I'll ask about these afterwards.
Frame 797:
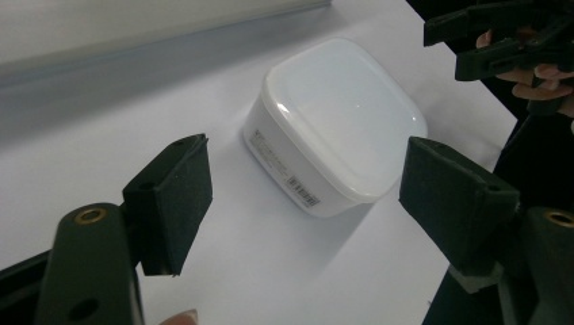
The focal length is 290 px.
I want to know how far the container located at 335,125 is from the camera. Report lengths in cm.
approximately 19.4 cm
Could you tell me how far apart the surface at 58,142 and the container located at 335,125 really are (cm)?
approximately 17.0 cm
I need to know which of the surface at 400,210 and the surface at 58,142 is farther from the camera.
the surface at 400,210
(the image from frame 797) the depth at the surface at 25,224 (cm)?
approximately 15.1 cm
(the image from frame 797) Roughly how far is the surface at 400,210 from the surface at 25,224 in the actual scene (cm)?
approximately 27.4 cm
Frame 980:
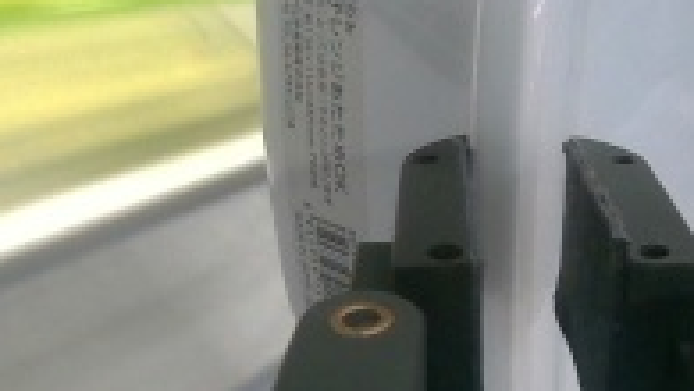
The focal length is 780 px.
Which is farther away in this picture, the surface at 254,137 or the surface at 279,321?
the surface at 279,321
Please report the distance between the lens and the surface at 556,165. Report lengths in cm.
approximately 10.9 cm
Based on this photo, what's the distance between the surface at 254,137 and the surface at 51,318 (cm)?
approximately 19.8 cm
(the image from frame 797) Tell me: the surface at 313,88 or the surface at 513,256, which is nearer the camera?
the surface at 513,256
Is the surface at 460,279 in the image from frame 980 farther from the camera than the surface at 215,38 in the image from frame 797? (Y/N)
N
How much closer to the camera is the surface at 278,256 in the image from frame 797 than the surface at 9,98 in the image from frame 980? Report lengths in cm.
3.8 cm
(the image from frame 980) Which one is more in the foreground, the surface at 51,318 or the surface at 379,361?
the surface at 379,361
